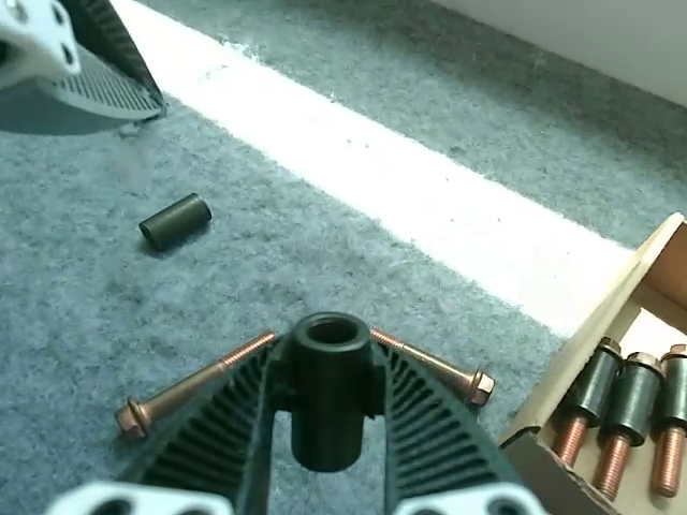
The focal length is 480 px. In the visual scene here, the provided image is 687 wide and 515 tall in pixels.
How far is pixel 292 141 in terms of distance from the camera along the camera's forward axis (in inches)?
12.72

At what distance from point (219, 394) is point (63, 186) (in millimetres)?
239

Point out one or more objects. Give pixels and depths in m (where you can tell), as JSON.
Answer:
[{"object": "sleeve", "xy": [325, 403], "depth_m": 0.116}, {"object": "loose bolt", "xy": [191, 388]}]

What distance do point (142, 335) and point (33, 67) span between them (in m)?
0.152

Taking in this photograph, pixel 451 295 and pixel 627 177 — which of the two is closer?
pixel 451 295

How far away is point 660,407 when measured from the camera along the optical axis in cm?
22.7

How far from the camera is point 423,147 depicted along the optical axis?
1.097ft

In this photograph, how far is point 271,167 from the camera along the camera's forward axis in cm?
30.6

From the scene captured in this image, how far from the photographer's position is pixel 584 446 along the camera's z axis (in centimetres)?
22.4

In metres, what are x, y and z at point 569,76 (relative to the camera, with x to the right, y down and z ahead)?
(0.179, -0.152, 0.407)

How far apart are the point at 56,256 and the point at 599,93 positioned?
406 millimetres

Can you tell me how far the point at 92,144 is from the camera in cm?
30.0

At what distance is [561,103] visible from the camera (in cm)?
38.3

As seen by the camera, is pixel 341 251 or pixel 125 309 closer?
pixel 125 309

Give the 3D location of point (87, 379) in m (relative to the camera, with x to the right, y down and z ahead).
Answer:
(-0.120, 0.054, 0.217)

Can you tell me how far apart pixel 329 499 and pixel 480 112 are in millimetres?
287

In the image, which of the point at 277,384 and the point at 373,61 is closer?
the point at 277,384

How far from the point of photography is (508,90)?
0.385m
